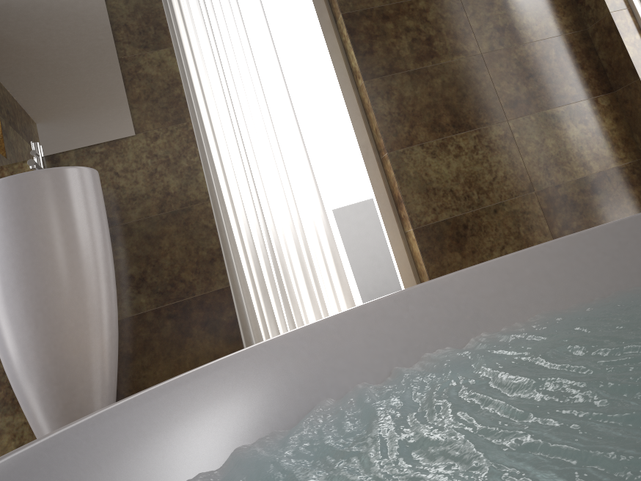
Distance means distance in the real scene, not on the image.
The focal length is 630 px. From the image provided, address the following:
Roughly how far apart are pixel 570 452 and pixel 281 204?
2183mm

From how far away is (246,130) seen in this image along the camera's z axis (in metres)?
2.72

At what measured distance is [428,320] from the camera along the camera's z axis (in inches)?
53.7

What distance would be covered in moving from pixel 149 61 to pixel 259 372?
77.0 inches

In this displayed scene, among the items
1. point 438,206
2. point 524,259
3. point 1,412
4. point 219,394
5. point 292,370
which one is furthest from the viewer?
point 438,206

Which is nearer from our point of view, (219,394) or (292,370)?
(219,394)

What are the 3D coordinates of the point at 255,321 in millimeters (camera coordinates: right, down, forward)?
(-254, 306, 2630)

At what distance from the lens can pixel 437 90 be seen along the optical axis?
2.95m

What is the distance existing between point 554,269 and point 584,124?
193cm

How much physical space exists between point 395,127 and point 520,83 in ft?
2.30

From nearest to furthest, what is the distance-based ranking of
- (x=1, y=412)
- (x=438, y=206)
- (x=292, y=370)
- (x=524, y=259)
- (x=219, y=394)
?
(x=219, y=394) < (x=292, y=370) < (x=524, y=259) < (x=1, y=412) < (x=438, y=206)

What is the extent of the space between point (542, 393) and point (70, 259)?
177 centimetres

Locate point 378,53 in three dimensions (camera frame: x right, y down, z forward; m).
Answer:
(0.28, -0.88, 2.91)

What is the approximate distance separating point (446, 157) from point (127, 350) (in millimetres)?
1571

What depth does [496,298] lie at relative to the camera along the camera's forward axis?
4.60 ft

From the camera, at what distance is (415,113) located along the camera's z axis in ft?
9.56

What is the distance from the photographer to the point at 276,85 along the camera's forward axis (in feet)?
9.18

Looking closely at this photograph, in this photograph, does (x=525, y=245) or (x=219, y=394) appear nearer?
(x=219, y=394)

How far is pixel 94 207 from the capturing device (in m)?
2.31

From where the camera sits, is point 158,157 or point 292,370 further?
point 158,157

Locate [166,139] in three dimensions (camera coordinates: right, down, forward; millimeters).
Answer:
(-661, -427, 2698)

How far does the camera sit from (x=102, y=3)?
2.69m

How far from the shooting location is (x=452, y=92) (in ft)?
9.71
